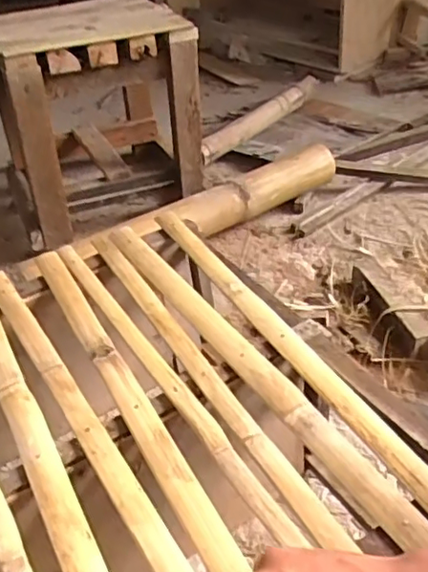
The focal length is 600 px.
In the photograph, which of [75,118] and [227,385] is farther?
[75,118]

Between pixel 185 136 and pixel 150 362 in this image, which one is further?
pixel 185 136

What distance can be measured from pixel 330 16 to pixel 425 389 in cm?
148.9

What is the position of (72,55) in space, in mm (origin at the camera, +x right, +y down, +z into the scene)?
(-258, -417, 1119)

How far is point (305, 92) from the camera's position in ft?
5.695

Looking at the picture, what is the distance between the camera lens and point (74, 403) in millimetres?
654

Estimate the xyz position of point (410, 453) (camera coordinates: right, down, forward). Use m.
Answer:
(0.187, 0.160, 0.567)

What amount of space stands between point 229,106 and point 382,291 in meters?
0.948

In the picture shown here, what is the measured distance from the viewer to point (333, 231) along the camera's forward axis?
1.301 m

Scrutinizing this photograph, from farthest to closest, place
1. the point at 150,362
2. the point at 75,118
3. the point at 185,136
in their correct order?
the point at 75,118 > the point at 185,136 > the point at 150,362

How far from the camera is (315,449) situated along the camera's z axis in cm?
58.1

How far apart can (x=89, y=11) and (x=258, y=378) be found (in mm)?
948

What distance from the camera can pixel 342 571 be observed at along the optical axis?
1.030 ft

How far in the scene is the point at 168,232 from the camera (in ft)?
2.993

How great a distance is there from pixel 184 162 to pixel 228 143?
254 mm

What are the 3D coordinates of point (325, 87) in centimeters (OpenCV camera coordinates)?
(34.8, -61.8, 191.0)

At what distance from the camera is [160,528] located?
1.731 feet

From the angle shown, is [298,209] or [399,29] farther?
[399,29]

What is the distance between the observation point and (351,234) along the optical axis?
1.299 metres

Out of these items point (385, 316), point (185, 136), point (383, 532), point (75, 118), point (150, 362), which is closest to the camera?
point (383, 532)

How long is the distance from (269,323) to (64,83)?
685 millimetres

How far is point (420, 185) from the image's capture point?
140.0 cm

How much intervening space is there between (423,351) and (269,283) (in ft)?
1.066
